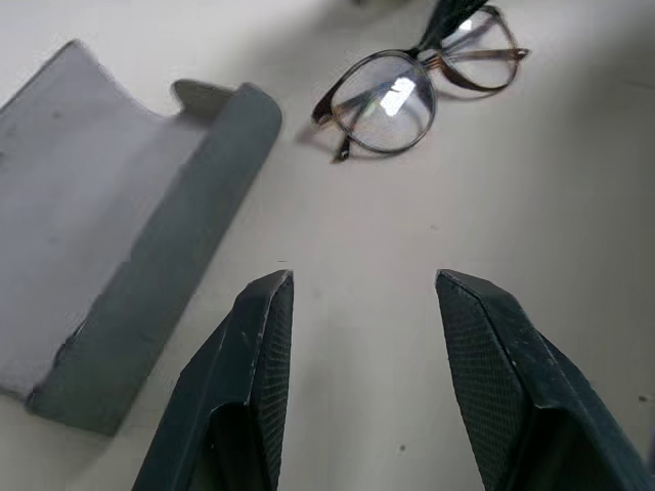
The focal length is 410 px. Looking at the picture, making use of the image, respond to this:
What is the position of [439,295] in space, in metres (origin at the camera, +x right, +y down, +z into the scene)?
(0.030, 0.013, 0.108)

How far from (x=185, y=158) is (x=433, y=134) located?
12.1cm

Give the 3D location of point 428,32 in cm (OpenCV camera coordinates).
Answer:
(5.6, -12.2, 22.6)

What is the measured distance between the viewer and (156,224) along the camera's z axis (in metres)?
0.140

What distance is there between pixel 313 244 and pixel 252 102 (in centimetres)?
7.0

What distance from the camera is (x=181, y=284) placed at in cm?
15.3

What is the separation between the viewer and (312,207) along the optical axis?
17.7cm

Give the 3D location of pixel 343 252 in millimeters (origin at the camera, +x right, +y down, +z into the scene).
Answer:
(6, 2, 162)

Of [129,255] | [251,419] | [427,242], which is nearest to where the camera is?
[251,419]

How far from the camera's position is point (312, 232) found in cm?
16.9

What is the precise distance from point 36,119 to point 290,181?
11.7 centimetres

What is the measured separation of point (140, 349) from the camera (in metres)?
0.138

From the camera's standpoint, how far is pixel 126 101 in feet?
0.719

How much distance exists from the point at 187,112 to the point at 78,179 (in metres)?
0.063

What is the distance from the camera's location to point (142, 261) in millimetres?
136

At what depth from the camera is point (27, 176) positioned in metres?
0.183

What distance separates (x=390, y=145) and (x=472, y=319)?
0.419 ft

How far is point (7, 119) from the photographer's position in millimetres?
167

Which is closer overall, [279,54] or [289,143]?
[289,143]

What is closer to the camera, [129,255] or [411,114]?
[129,255]

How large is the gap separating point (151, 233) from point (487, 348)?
0.376ft

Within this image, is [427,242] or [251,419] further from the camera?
[427,242]

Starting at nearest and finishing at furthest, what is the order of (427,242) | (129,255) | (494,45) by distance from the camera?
(129,255) < (427,242) < (494,45)
